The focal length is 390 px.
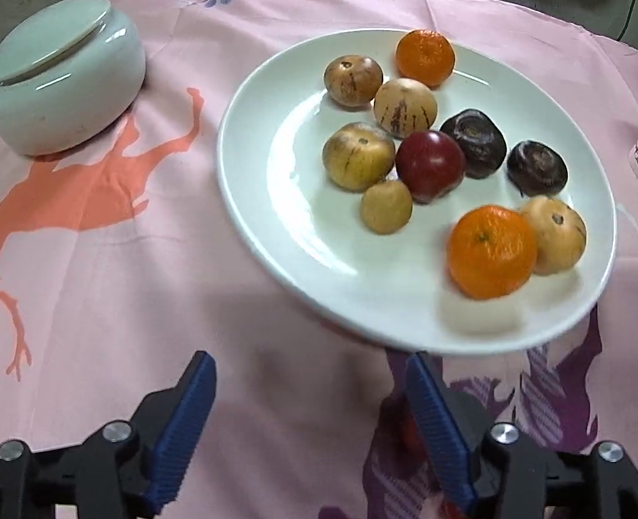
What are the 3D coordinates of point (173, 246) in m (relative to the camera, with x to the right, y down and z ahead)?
(-0.079, -0.007, 0.200)

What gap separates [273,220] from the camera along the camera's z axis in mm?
200

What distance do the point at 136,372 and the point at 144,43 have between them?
0.29m

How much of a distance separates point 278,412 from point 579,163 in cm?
25.6

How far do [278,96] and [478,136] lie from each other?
0.433ft

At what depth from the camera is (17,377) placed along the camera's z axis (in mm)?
158

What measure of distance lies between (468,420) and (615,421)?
17.3 centimetres

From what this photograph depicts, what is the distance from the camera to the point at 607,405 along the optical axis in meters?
0.17

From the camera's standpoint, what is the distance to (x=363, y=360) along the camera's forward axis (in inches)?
7.07

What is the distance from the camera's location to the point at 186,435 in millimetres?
87

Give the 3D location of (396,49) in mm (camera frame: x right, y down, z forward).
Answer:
(62, -164, 267)

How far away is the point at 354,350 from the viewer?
7.15 inches

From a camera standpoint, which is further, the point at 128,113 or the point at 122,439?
the point at 128,113

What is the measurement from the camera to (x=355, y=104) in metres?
0.24

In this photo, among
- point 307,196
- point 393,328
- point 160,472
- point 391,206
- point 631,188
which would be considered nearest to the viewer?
point 160,472

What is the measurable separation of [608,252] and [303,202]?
0.18 metres

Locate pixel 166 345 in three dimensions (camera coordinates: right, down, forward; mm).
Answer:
(-75, 42, 176)

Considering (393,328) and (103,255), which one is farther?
(103,255)

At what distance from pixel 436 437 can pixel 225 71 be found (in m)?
0.28

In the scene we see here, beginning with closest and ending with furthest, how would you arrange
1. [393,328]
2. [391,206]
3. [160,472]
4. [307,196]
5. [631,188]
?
[160,472], [393,328], [391,206], [307,196], [631,188]

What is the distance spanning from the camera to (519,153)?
0.724 feet

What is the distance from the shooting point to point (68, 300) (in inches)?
7.17

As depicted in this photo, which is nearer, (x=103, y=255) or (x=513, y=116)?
(x=103, y=255)
